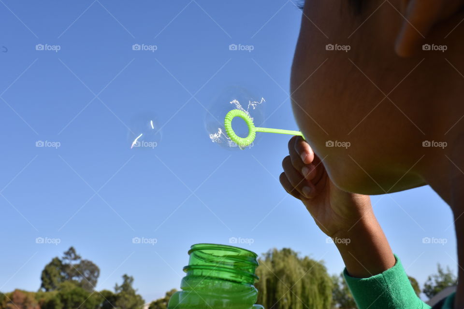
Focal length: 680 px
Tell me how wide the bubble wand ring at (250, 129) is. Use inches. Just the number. 1.0
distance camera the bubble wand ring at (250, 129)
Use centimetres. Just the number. 59.5
